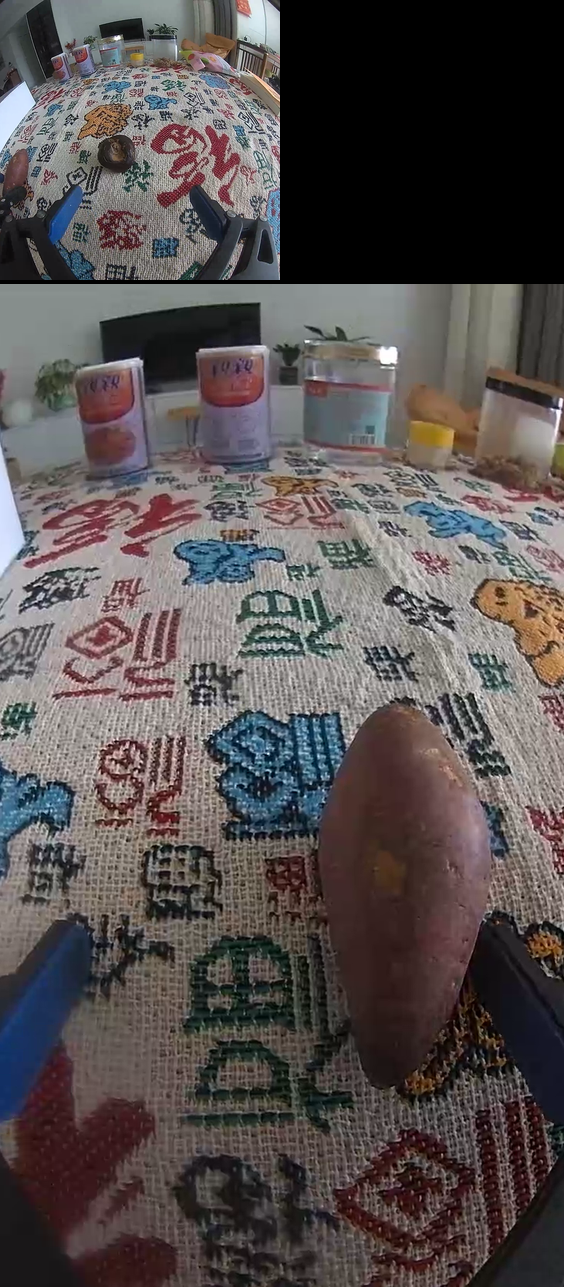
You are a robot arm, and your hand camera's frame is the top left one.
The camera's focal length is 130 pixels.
How far off is the dark round fruit at pixel x=116, y=153 from the snack bag at pixel x=206, y=61, in centimeters? Just the number. -> 39.6
What gripper opening do I need for the dark round fruit at pixel x=116, y=153, in centimeters? Just the number. -> 4.1
What's the depth of the dark round fruit at pixel x=116, y=153 in this frame, in centimeters? Just the number. -> 13.9
